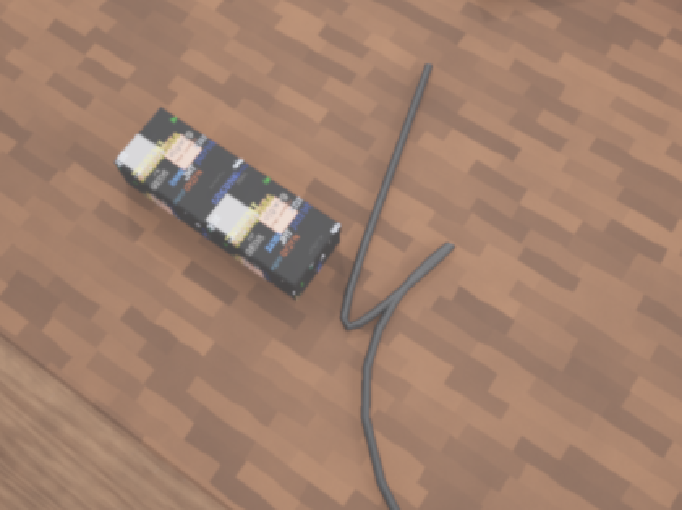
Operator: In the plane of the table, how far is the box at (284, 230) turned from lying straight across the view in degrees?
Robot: 35
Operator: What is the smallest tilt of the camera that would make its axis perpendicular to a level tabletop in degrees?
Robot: 18
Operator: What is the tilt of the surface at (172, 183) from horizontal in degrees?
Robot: 0
